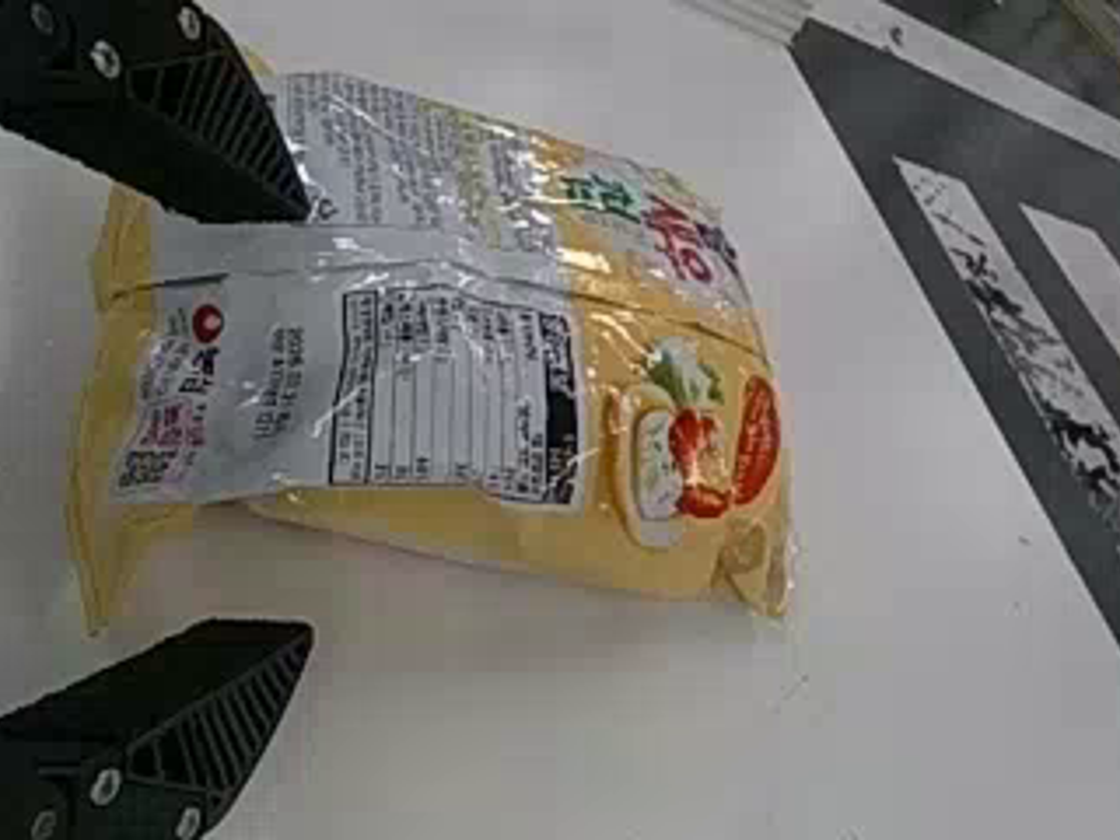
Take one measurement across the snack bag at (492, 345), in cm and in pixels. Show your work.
Actual size ≈ 20.1 cm
Endpoints: (100, 351), (761, 341)
Apparent size = √((761 − 100)² + (351 − 341)²) = 661 px
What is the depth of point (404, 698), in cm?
20.8
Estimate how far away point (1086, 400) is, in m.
2.300
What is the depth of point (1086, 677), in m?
0.352
